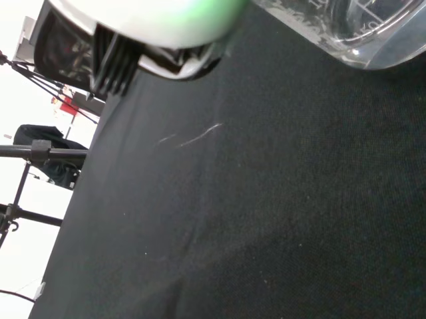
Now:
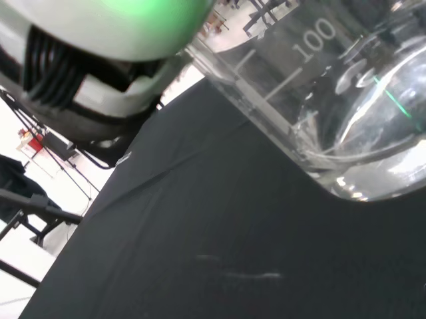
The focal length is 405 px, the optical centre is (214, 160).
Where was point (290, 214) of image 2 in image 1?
[229, 58]
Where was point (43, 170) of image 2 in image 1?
[80, 130]
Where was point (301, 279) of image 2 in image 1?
[235, 118]
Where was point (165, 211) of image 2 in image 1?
[139, 112]
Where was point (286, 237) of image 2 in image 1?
[225, 83]
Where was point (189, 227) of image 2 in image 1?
[154, 118]
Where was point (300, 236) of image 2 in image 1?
[236, 76]
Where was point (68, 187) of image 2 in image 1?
hidden
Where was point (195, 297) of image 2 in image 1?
[157, 179]
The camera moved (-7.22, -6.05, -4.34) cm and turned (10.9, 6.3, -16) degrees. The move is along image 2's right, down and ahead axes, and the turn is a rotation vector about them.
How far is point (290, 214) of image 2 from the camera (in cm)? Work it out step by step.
In image 1: (229, 58)
Lens distortion: small
With the camera's turn undone = (229, 58) rotated by (-10.9, -6.3, 16) degrees = (201, 138)
Shift in x = 201 - 290 = -89 px
Pixels from centre = 201 - 214 = -13 px
Depth = (focal length * move right - pixels from centre * move ahead) / shift = (405 * (-7.22) - (-13) * (-4.34)) / (-89) = (-2924.1 - 56.42) / (-89) = -2980.52 / (-89) = 33.5 cm
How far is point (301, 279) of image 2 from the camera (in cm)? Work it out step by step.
In image 1: (235, 118)
Lens distortion: small
With the camera's turn undone = (235, 118) rotated by (-10.9, -6.3, 16) degrees = (191, 196)
Shift in x = 191 - 301 = -110 px
Pixels from centre = 191 - 214 = -23 px
Depth = (focal length * move right - pixels from centre * move ahead) / shift = (405 * (-7.22) - (-23) * (-4.34)) / (-110) = (-2924.1 - 99.82) / (-110) = -3023.92 / (-110) = 27.5 cm
